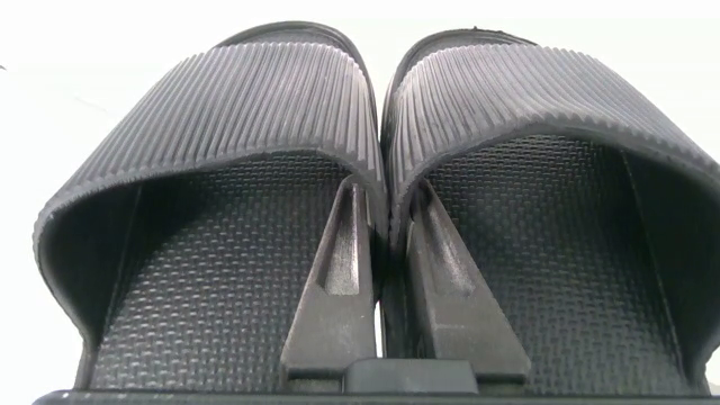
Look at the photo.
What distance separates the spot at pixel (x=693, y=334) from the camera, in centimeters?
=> Looks like 9 centimeters.
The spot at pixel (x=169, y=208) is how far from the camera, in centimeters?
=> Depth: 11 centimeters.
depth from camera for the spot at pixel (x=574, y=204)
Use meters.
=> The spot at pixel (x=574, y=204) sits about 0.11 meters away.
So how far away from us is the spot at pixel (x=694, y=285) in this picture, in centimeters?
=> Maybe 9 centimeters.
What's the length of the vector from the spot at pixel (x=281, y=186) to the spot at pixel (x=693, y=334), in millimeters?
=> Estimated: 111 millimeters.
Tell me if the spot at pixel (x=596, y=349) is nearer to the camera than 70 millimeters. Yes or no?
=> No
